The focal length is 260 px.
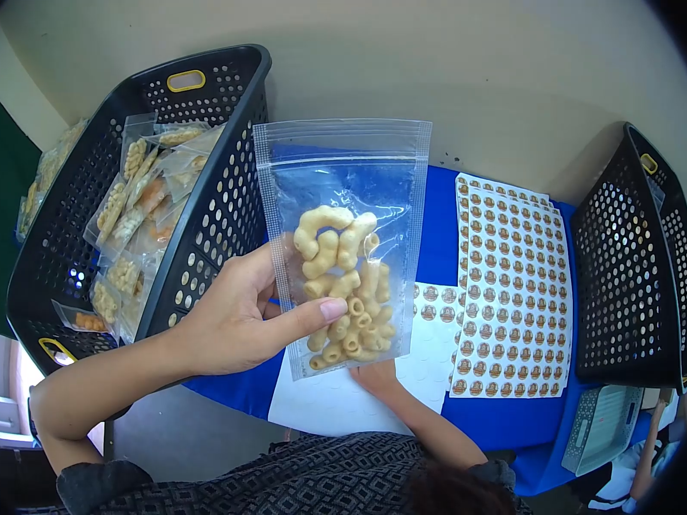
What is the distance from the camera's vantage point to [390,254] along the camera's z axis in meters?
0.17

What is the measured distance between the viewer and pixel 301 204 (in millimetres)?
142

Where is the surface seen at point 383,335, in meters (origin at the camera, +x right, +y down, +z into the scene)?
(0.028, 0.055, 0.180)

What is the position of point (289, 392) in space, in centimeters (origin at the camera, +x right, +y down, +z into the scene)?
(-9.5, 25.0, 43.3)

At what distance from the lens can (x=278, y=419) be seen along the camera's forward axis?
1.358 ft

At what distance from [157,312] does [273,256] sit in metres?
0.13

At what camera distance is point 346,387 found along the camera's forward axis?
0.44 m

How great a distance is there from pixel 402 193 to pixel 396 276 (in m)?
0.05

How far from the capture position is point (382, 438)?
34.0 centimetres

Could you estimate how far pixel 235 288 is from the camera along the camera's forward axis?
133mm

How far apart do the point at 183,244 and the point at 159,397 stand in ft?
4.66

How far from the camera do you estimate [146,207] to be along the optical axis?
0.40 m

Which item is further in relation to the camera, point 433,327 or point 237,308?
point 433,327

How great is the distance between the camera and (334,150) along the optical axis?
5.16 inches

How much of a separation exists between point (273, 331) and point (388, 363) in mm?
359

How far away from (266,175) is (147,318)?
157mm

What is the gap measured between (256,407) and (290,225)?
1.420 feet

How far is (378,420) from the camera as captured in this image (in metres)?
0.41

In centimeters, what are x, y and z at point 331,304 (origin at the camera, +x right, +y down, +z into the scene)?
(-0.7, 2.6, 14.6)
